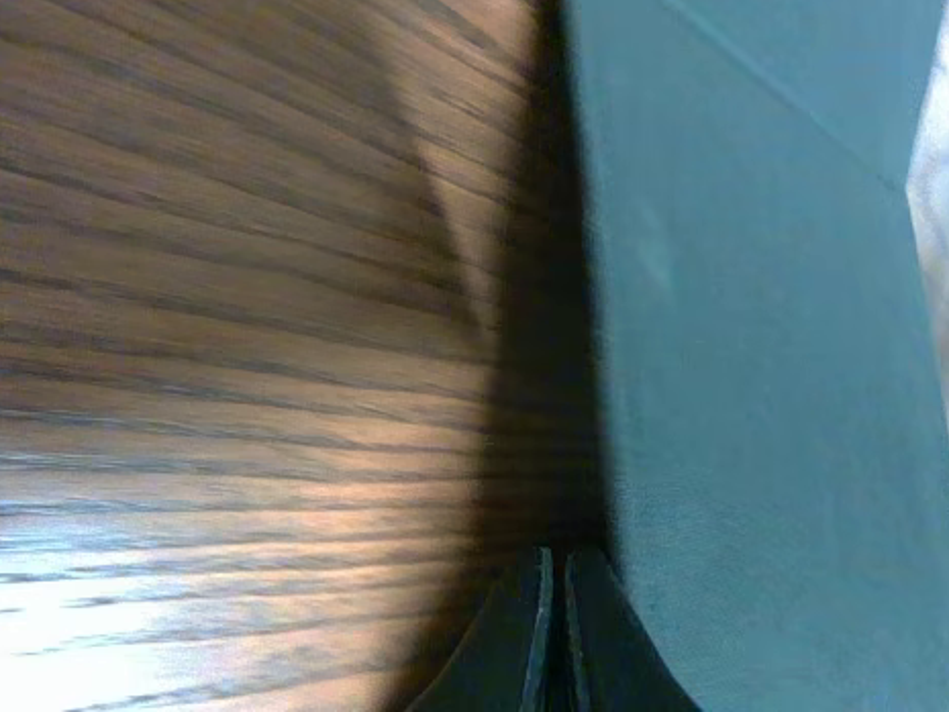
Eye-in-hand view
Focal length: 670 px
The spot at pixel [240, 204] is zero inches above the table.
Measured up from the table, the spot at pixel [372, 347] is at zero inches.
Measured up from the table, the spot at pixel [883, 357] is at one inch.
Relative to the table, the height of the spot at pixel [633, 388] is one inch.
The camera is four inches above the table.
